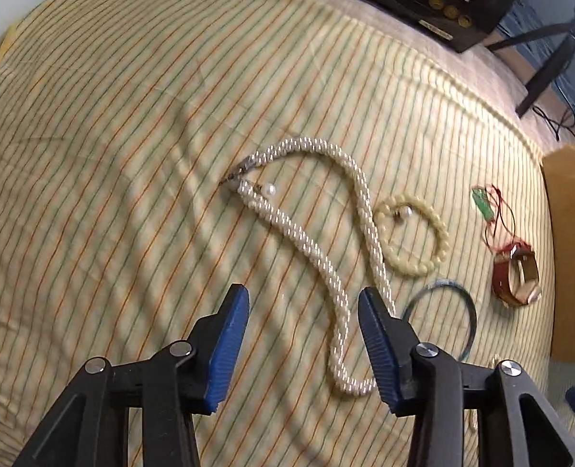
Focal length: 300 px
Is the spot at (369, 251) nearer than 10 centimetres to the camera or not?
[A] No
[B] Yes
[A]
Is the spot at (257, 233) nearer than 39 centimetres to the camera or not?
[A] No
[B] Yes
[B]
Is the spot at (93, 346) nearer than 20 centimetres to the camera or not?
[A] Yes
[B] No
[A]
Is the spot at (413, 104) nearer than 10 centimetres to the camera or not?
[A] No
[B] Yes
[A]
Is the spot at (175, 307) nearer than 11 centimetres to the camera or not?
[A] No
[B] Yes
[A]
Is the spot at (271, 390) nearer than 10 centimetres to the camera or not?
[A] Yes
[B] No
[B]
